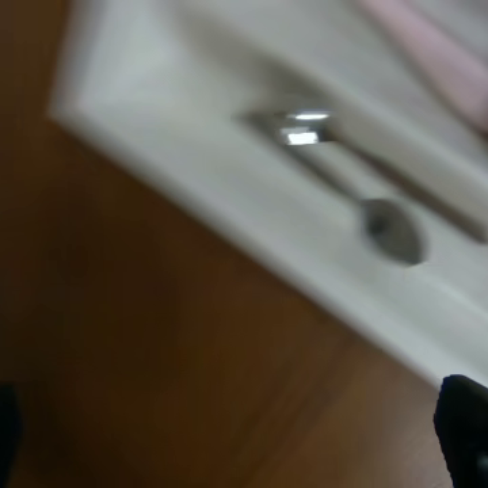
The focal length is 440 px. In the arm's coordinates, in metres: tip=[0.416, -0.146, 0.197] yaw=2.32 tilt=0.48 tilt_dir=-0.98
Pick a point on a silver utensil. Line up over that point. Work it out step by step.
Silver utensil: pixel (391, 231)
Going straight down, the gripper lands at: (385, 192)
Gap right in the image ≈ 0.006 m
Gap up in the image ≈ -0.023 m
Image right, in the arm's axes = (cos(yaw), sin(yaw)) = (cos(2.32), sin(2.32)) = (-0.681, 0.732)
Image up, in the arm's axes = (-sin(yaw), cos(yaw)) = (-0.732, -0.681)
Move = gap right · image right + gap up · image up = 0.006 · (-0.681, 0.732) + (-0.023) · (-0.732, -0.681) = (0.013, 0.020) m
Target = tip + move = (0.416, -0.146) + (0.013, 0.020) = (0.429, -0.126) m
Length of the move = √(0.013² + 0.020²) = 0.024 m
Lined up before moving (within 0.02 m)? 0.024 ≥ 0.02, so no
